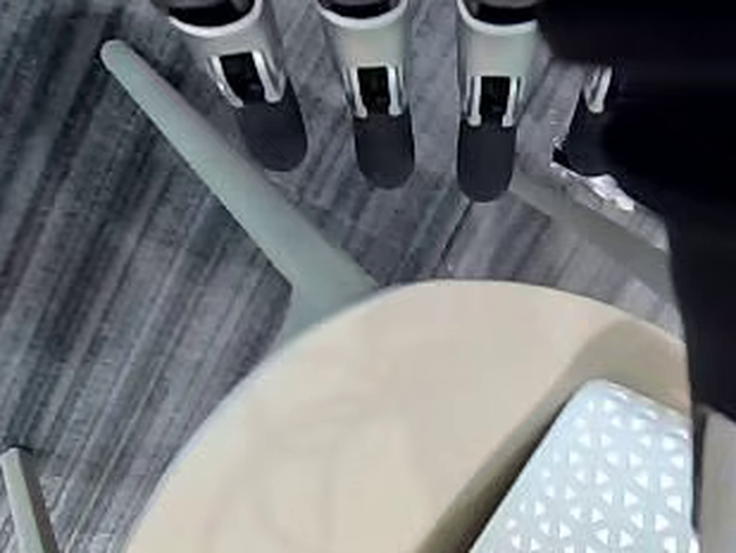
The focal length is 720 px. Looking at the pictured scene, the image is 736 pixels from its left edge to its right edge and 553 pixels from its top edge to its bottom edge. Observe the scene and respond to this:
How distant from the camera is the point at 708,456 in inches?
3.51

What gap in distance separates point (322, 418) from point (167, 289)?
1.486 ft

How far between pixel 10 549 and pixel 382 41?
71.3cm

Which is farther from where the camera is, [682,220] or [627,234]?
[627,234]

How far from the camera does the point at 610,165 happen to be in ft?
0.23

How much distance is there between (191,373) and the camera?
69.4 centimetres

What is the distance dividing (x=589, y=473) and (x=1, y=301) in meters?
0.51

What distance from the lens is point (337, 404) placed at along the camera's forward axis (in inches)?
9.20

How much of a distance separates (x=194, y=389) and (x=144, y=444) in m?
0.07

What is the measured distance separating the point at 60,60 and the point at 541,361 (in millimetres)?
451

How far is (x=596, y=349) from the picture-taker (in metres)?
0.28

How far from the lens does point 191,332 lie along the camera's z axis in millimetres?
680

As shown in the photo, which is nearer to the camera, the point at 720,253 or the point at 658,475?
the point at 720,253

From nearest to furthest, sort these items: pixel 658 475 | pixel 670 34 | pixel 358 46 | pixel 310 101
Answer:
pixel 670 34, pixel 358 46, pixel 658 475, pixel 310 101

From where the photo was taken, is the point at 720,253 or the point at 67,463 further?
the point at 67,463

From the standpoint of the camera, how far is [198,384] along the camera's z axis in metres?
0.70

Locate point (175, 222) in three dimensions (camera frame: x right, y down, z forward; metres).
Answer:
(-0.161, -0.043, 0.640)

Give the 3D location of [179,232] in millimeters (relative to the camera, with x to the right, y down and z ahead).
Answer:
(-158, -35, 643)

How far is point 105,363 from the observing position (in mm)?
661

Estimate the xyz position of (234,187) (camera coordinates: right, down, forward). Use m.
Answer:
(-0.062, -0.041, 0.355)

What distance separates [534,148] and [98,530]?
0.58 meters

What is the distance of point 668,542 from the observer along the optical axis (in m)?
0.24

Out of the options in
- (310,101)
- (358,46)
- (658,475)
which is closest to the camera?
(358,46)
